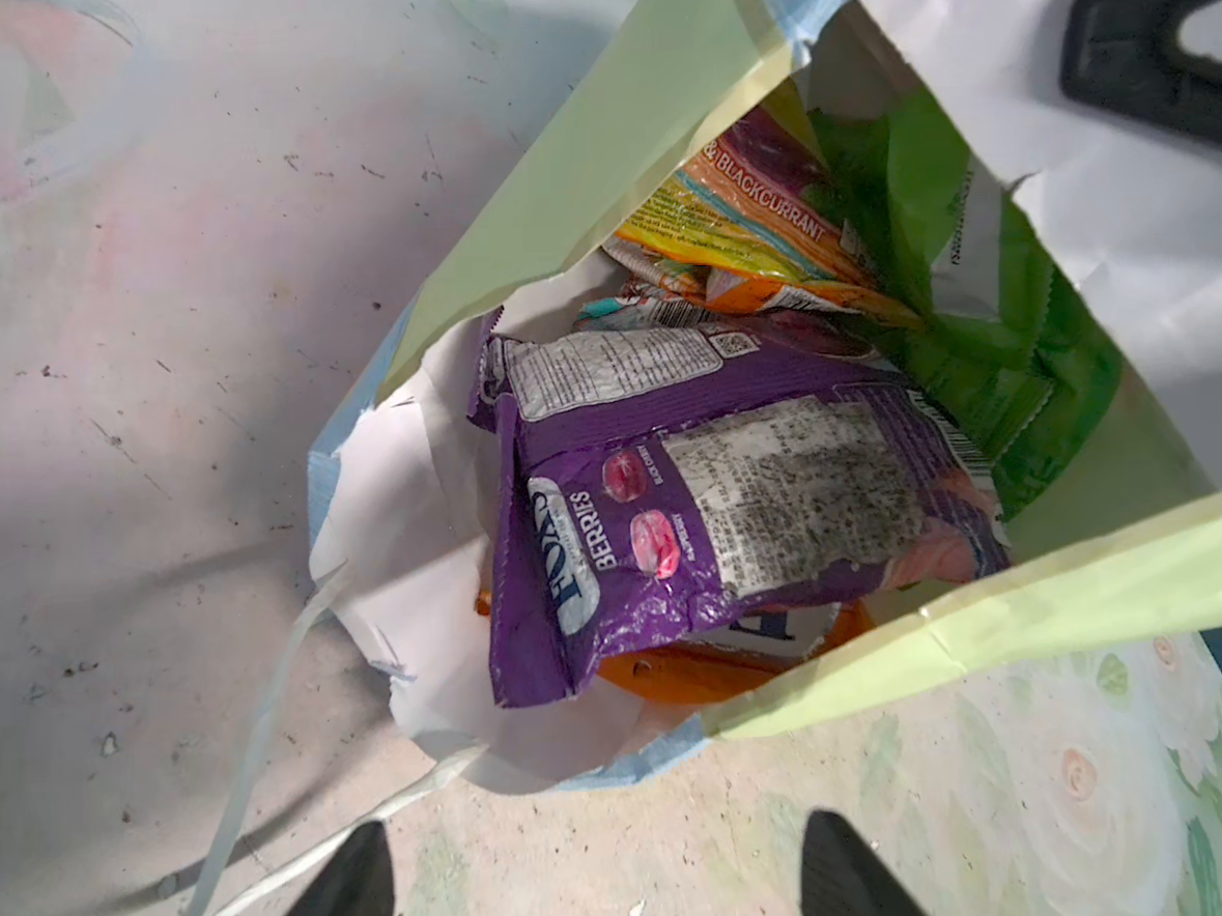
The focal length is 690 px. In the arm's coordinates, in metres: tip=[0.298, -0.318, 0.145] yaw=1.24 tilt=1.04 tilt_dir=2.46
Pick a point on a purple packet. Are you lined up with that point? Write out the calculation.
Purple packet: pixel (736, 469)
Where the gripper would land if lowered straight down: (346, 842)
Gap right in the image ≈ 0.056 m
Gap up in the image ≈ 0.075 m
Image right, in the arm's axes = (cos(yaw), sin(yaw)) = (cos(1.24), sin(1.24)) = (0.325, 0.946)
Image up, in the arm's axes = (-sin(yaw), cos(yaw)) = (-0.946, 0.325)
Move = gap right × image right + gap up × image up = 0.056 × (0.325, 0.946) + 0.075 × (-0.946, 0.325) = (-0.053, 0.077) m
Target = tip + move = (0.298, -0.318) + (-0.053, 0.077) = (0.245, -0.241) m
Length of the move = √((-0.053)² + 0.077²) = 0.093 m
Lined up (within 0.02 m)? 0.093 ≥ 0.02, so no
